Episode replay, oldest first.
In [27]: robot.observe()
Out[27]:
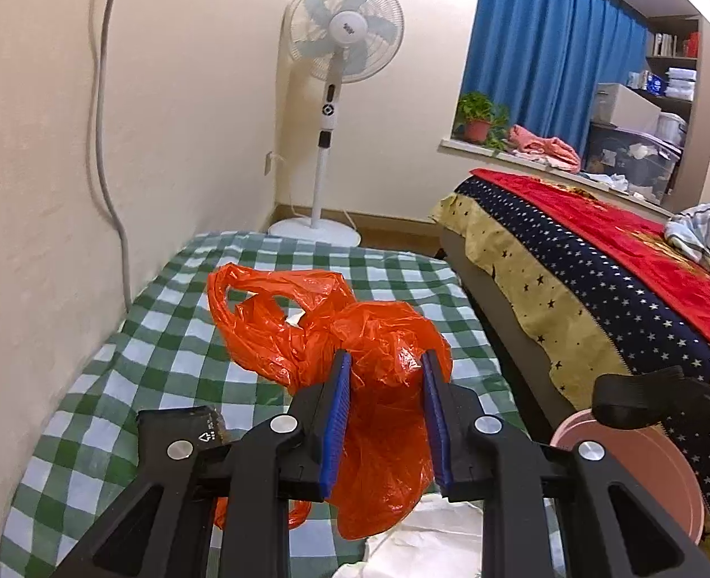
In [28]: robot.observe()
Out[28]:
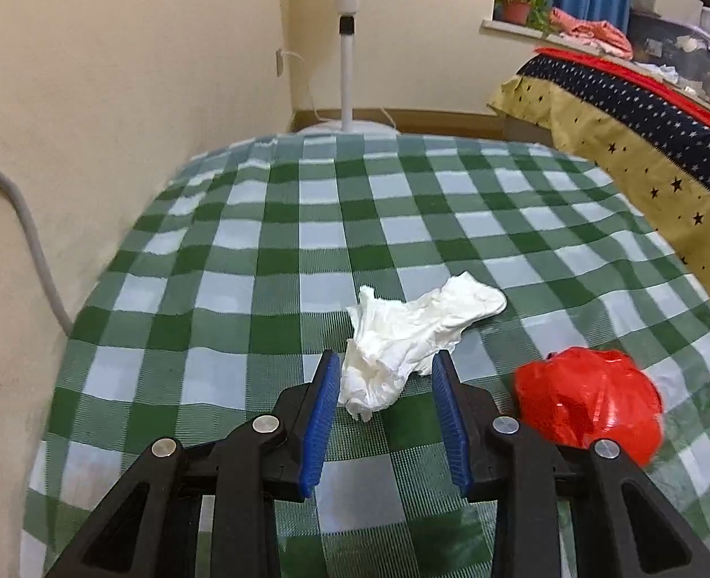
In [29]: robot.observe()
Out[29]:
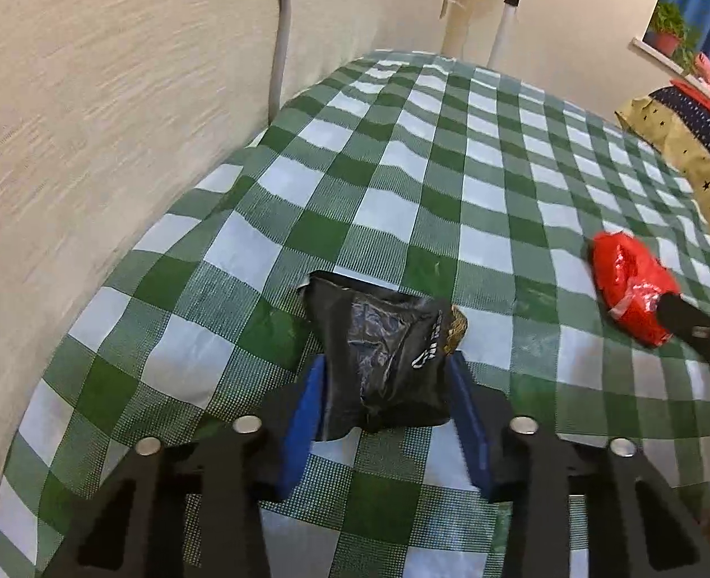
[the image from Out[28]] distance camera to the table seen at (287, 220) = 25.0 centimeters.
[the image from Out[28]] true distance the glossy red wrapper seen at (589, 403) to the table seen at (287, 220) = 22.3 centimeters.
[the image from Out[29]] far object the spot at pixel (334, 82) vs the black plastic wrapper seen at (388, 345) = The spot at pixel (334, 82).
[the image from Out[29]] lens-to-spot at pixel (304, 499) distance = 10.7 centimeters.
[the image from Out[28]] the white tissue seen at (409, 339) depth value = 14.9 centimeters.
